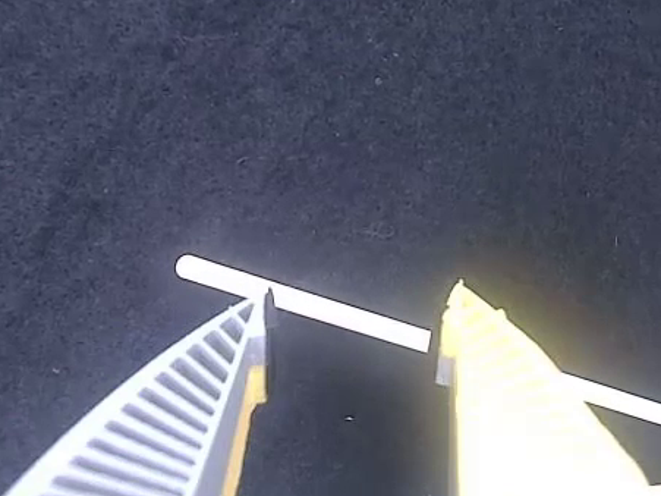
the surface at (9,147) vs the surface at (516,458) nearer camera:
The surface at (516,458)
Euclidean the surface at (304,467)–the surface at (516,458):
9.0 cm
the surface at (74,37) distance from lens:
16.2 cm
